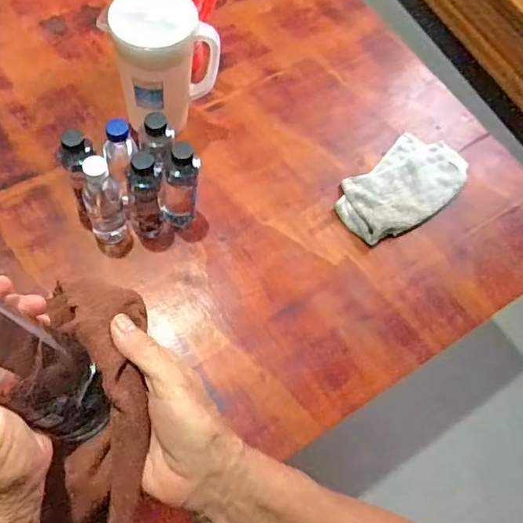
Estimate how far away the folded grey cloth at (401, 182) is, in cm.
91.6
